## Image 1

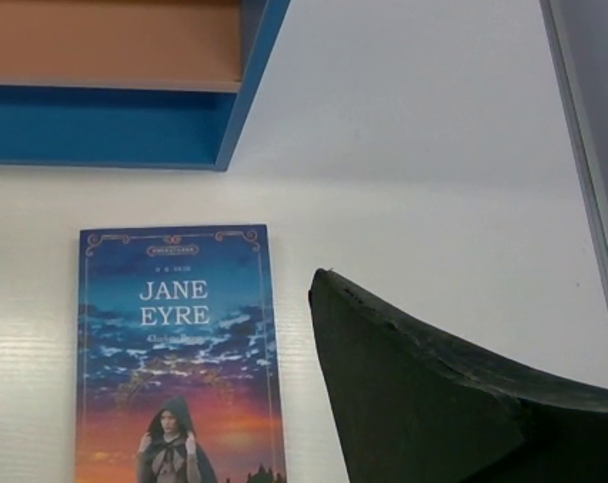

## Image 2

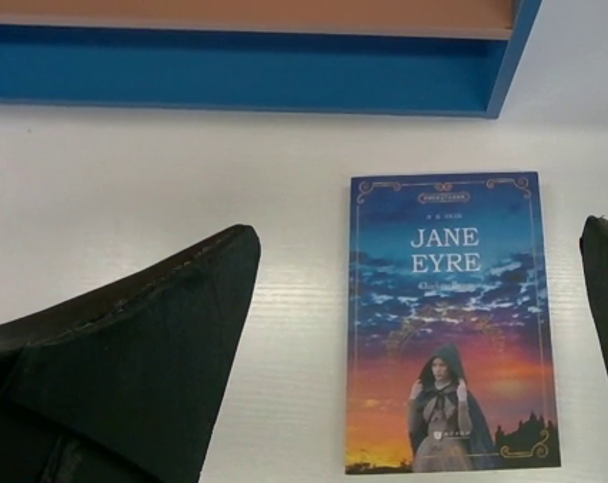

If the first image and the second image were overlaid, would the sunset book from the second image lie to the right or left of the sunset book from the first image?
Right
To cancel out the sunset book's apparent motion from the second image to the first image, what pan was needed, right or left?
Left
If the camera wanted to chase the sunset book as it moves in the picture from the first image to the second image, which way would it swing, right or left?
Right
